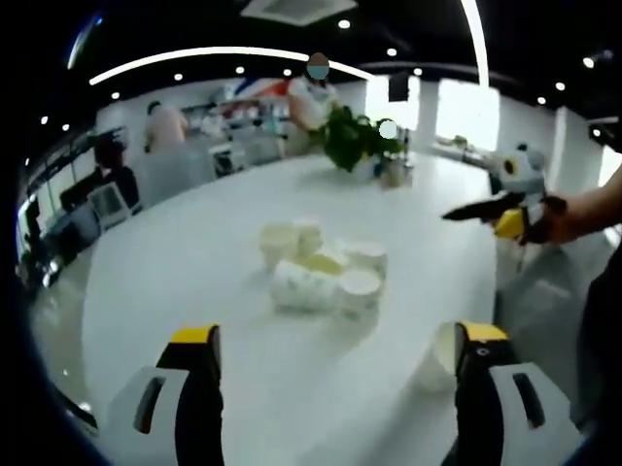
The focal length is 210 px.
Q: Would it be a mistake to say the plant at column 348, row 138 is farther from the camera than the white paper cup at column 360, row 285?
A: No.
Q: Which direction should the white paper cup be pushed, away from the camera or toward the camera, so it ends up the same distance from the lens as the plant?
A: Away from the camera.
